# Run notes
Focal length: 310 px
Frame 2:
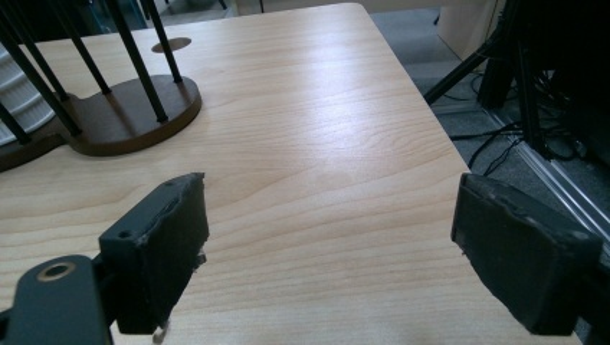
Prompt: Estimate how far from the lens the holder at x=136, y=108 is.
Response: 24.9 cm

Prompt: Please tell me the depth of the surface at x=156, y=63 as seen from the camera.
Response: 35.1 cm

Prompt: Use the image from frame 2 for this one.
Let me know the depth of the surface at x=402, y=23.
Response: 225.5 cm

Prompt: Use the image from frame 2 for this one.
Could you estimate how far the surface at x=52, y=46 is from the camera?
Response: 44.1 cm

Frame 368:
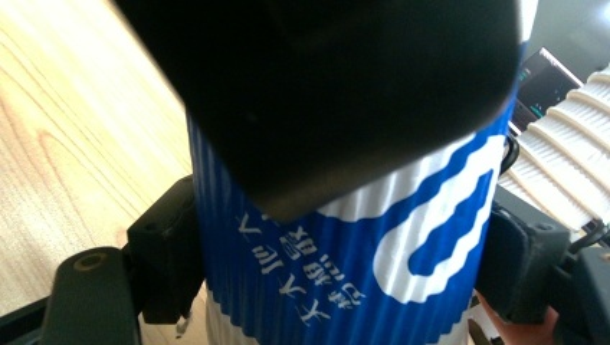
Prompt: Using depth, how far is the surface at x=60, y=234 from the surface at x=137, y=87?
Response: 12.0 cm

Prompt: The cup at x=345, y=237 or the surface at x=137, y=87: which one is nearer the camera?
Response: the cup at x=345, y=237

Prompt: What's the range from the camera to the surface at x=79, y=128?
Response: 15.3 cm

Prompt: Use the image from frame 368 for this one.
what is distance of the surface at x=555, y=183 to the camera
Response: 20.4 cm

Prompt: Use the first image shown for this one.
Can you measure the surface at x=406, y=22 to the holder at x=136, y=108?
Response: 242.9 cm

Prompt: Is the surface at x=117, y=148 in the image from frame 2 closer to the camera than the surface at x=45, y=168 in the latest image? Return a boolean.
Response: false

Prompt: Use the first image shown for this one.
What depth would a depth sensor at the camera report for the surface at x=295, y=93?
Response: 26.6 cm

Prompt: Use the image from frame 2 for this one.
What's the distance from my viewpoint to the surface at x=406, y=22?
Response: 226.2 cm

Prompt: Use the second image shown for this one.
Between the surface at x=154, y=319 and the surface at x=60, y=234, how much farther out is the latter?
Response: 4.6 cm

